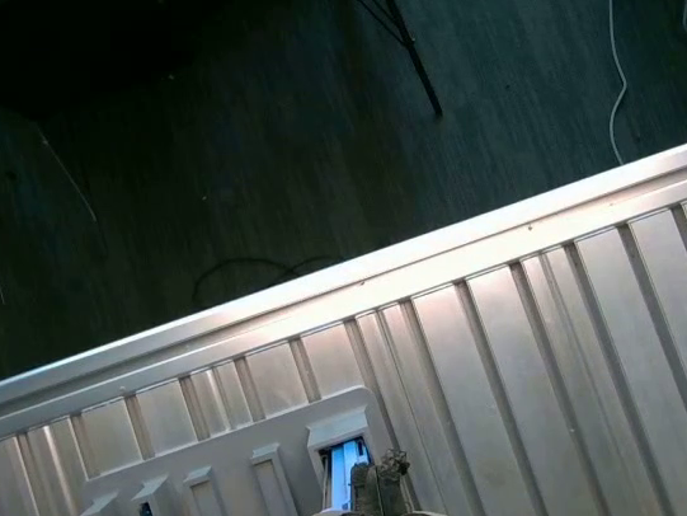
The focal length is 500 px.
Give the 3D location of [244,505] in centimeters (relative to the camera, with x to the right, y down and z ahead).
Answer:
(-6.4, 16.0, 32.3)

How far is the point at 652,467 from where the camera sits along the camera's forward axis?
337 mm

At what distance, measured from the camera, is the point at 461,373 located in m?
0.340

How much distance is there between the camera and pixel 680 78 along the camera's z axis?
3.843ft

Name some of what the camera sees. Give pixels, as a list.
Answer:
- disk (340, 464)

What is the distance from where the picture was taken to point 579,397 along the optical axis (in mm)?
339

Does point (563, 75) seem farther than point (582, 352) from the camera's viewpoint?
Yes

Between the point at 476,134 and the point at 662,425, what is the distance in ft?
3.002

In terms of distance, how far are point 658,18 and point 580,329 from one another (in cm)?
119.0

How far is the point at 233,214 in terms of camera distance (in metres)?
1.147

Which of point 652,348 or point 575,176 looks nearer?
point 652,348

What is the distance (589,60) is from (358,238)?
0.683 metres

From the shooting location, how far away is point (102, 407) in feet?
1.099

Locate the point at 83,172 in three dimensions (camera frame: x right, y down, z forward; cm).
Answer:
(-61.0, -20.1, 115.9)

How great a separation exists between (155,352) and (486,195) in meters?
0.949

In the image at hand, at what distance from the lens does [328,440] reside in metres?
0.293

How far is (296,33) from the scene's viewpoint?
1.174 m
